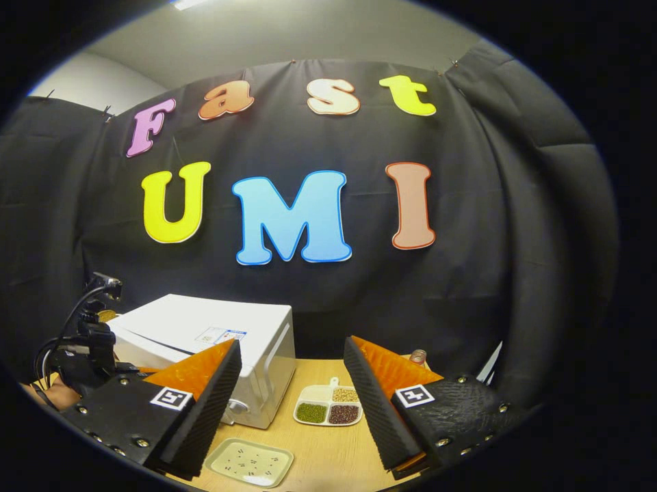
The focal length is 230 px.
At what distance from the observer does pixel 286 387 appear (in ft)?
1.419

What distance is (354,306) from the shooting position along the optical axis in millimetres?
649

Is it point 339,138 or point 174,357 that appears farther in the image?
point 339,138

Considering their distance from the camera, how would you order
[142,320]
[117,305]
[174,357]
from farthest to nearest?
1. [117,305]
2. [142,320]
3. [174,357]

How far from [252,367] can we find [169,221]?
64.9 cm

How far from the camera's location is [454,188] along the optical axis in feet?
2.034

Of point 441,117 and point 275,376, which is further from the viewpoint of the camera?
point 441,117

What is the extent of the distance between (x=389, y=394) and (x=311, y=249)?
0.566 metres

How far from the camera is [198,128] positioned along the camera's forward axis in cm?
59.4

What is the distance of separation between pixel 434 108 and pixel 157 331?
1142 millimetres

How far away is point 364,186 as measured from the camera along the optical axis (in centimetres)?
63.0

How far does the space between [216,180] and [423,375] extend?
742mm

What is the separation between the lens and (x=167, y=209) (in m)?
0.611

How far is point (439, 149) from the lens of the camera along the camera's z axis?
61.6cm

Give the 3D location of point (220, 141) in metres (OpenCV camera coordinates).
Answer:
(-0.352, -0.415, 0.604)

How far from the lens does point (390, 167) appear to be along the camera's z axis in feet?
2.052

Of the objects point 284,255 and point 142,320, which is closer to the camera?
point 142,320

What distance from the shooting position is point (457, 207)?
62.2cm

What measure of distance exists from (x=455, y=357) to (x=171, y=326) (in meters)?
0.950

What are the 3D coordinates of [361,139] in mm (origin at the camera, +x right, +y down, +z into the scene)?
(120, -384, 622)

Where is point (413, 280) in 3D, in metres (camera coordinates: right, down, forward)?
(0.269, 0.119, 0.644)

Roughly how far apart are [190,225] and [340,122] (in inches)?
25.06

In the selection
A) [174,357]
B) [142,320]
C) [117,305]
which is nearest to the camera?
[174,357]
